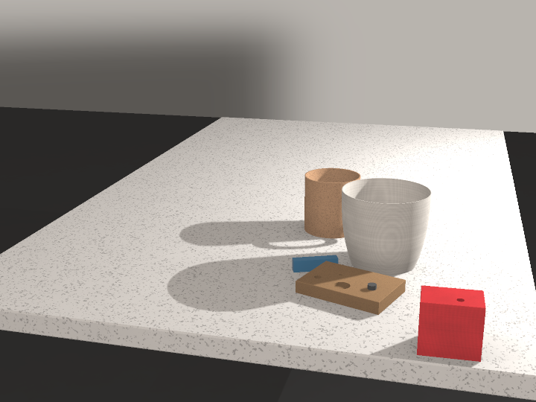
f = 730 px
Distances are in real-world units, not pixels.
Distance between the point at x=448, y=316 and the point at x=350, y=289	17.4 cm
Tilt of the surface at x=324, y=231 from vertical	0°
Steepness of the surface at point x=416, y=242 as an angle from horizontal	81°
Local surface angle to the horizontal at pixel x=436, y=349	90°
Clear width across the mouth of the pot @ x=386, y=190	12.4 cm
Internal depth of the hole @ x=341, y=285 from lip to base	0.5 cm
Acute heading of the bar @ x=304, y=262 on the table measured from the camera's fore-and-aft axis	82°
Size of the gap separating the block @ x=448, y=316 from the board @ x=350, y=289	6.6 cm
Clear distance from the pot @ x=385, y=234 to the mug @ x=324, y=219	1.8 cm
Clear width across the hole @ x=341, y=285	2.2 cm
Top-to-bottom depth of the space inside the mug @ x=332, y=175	8.9 cm
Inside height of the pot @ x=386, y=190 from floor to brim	10.8 cm
